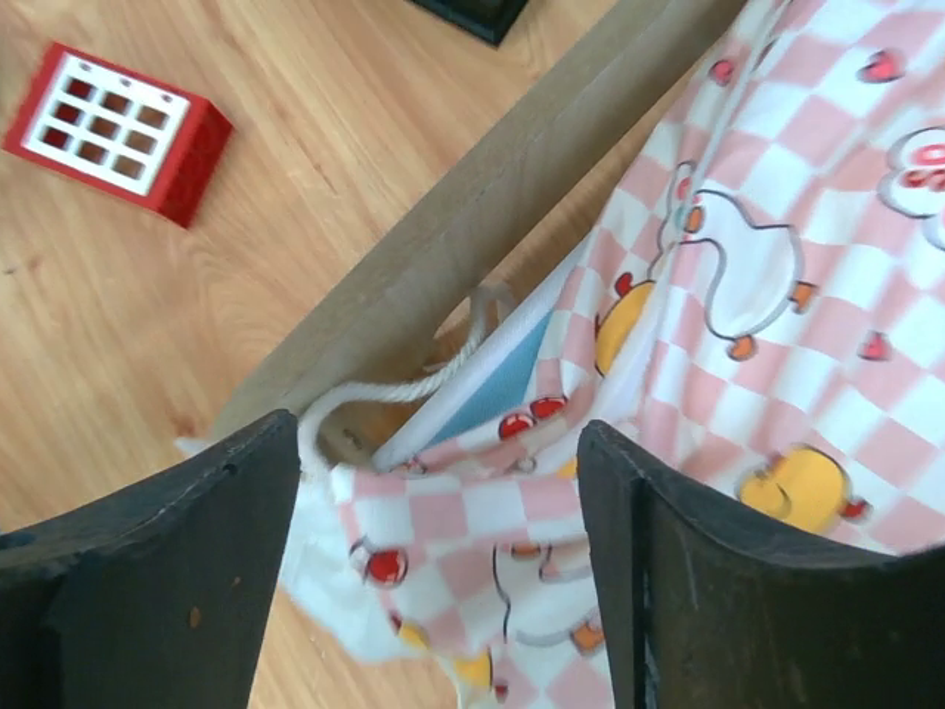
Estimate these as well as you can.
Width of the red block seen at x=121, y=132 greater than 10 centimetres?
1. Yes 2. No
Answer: 2
